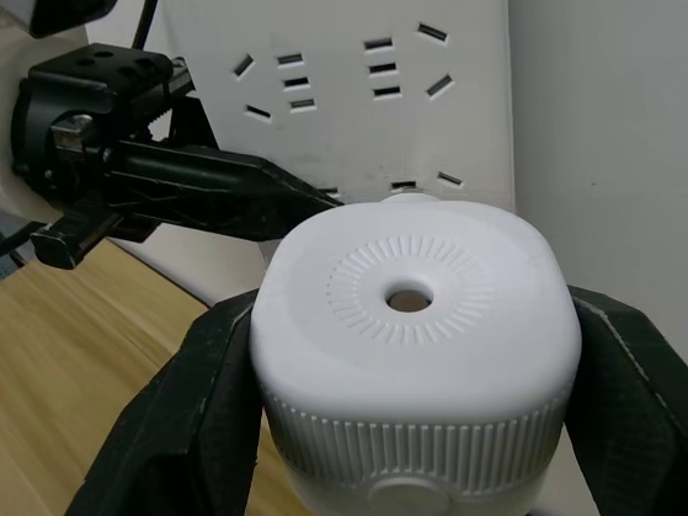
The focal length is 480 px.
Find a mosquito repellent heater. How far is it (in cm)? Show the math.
Pixel: (416, 368)
Opposite edges: (251, 357), (574, 378)
Span in the image = √((574 − 251)² + (378 − 357)²) = 324 px
Actual span ≈ 5.0 cm
Distance = focal length × actual span ÷ span in the image = 480 × 5.0 ÷ 324 = 7.4 cm
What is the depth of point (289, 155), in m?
0.144
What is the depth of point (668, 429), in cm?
6.0
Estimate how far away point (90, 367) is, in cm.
46.5
